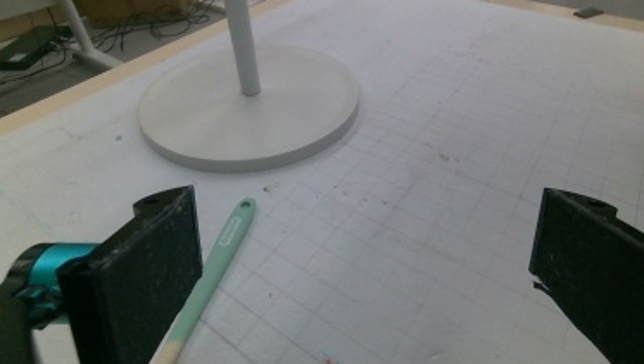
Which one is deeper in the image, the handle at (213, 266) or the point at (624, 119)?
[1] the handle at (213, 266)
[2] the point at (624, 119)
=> 2
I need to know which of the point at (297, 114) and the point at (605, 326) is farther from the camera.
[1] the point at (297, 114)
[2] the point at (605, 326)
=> 1
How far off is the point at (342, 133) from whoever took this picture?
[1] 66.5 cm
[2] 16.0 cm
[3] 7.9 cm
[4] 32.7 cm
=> 4
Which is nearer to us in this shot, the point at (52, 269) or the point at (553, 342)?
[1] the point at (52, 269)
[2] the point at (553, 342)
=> 1
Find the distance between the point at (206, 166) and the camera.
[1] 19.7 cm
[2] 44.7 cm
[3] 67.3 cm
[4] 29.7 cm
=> 4
